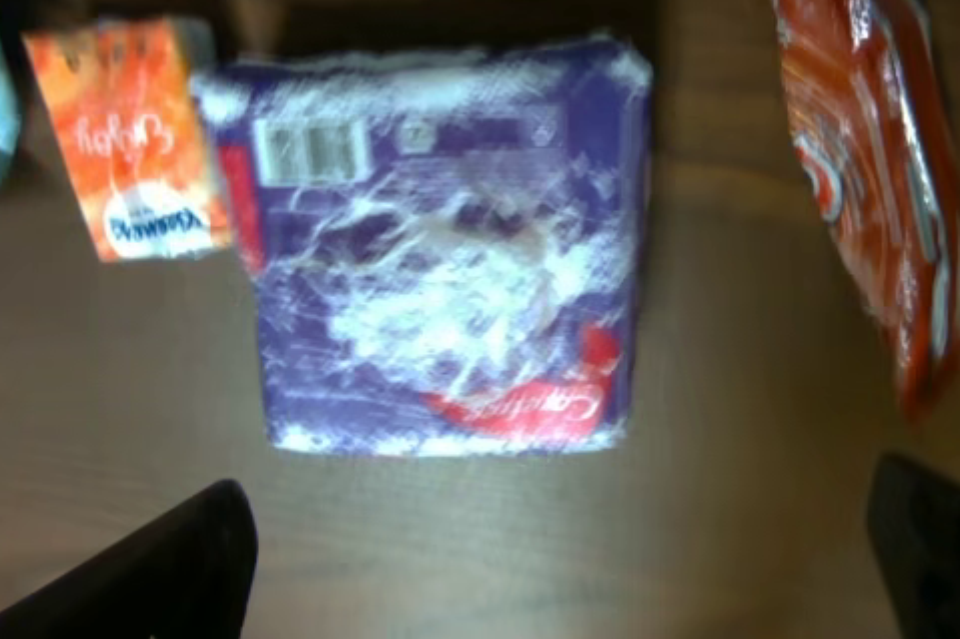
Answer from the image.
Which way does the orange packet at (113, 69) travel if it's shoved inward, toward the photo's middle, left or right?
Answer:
right
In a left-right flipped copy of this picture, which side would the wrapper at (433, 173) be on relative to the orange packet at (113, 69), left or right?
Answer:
left
